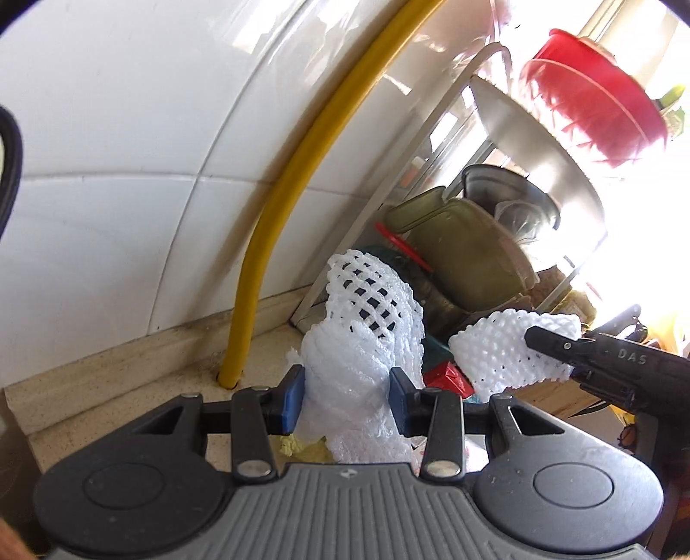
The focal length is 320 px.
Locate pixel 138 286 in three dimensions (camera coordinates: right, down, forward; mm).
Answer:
(-125, -6, 164)

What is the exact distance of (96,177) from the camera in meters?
0.096

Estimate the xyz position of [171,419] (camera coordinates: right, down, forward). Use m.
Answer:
(-0.050, 0.036, 0.078)

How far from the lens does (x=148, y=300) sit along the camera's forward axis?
0.180 m

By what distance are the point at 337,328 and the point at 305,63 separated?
137 millimetres

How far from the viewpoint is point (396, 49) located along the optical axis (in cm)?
14.6

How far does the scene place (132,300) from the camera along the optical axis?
16.7 centimetres

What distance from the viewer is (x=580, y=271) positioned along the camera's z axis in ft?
1.310

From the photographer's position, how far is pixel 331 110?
0.550 ft

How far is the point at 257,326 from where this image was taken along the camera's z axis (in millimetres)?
321

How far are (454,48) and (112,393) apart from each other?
1.265ft

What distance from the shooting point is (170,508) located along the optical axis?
43mm

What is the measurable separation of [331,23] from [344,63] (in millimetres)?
33

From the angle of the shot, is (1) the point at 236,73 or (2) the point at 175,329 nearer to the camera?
(1) the point at 236,73

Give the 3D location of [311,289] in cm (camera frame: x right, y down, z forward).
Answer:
(-3.9, -0.7, 35.9)

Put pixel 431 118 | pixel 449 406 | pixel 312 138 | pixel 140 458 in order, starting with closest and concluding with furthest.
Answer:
pixel 140 458 → pixel 449 406 → pixel 312 138 → pixel 431 118

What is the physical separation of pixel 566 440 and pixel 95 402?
26.1 cm

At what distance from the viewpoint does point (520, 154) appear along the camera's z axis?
359 millimetres

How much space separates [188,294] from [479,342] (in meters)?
0.230

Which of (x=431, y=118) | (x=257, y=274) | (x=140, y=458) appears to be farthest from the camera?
(x=431, y=118)

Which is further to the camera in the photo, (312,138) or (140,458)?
(312,138)

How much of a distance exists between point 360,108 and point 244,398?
19.9 cm
